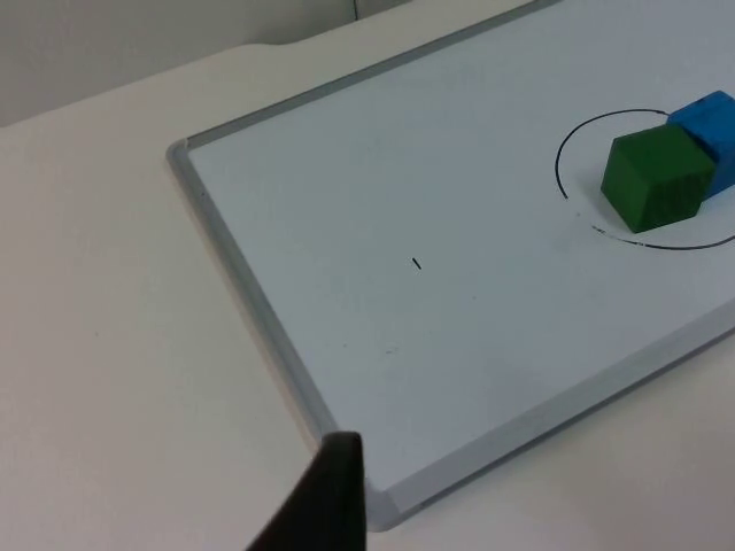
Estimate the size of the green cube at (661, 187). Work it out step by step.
True size: about 6.7 cm
Endpoints: (645, 131), (671, 223)
Size in the image = sqrt((671 - 645)^2 + (223 - 131)^2) = 96 px
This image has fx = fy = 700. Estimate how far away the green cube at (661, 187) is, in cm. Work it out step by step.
Distance = focal length * true size / size in the image = 700 * 6.7 / 96 = 48.9 cm
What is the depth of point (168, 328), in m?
0.50
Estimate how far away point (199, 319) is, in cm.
50.2
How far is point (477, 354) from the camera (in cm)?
45.7
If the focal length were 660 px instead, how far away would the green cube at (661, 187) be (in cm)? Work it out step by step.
Distance = focal length * true size / size in the image = 660 * 6.7 / 96 = 46.1 cm
